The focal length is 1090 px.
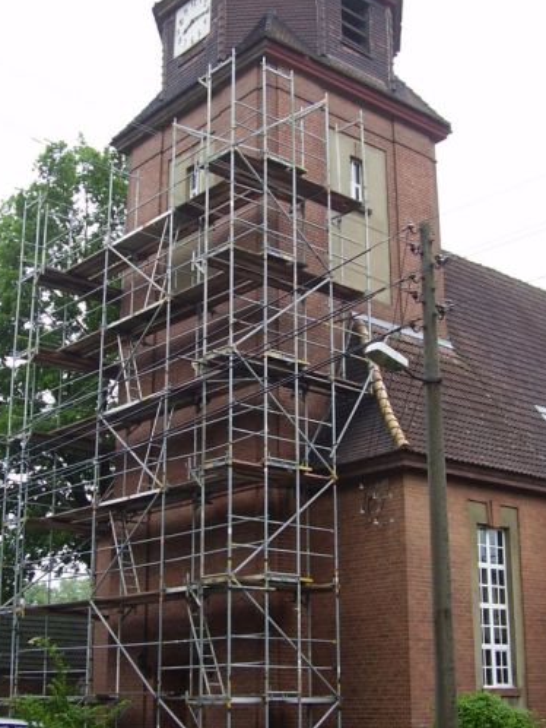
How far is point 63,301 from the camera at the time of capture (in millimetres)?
29234

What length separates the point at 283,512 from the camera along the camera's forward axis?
20.0 meters

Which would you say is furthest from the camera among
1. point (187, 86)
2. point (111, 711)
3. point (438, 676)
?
point (187, 86)

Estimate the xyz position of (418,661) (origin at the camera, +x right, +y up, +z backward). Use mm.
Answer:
(2396, -4899, -17920)

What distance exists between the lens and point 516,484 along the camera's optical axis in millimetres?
20888

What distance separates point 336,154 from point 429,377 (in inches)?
470

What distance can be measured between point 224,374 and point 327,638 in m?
5.10

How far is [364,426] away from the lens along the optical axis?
2008 cm

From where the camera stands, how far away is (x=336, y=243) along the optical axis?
23.3 meters

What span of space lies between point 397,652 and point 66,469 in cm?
936

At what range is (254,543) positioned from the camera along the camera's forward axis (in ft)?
64.3

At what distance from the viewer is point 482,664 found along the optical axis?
1935 cm

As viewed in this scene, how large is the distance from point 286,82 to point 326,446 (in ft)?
26.4

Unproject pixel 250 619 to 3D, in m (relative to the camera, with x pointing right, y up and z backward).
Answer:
(-0.40, -4.47, -19.07)

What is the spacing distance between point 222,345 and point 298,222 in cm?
296

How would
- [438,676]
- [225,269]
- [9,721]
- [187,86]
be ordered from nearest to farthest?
[438,676]
[9,721]
[225,269]
[187,86]

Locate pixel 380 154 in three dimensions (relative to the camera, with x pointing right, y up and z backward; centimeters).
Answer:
(246, 480, -2506)

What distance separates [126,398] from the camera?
77.9ft

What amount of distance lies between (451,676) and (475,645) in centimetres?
786

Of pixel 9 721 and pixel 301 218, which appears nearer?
pixel 9 721

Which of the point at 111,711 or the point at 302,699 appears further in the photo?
the point at 302,699

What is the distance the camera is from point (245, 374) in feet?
66.1
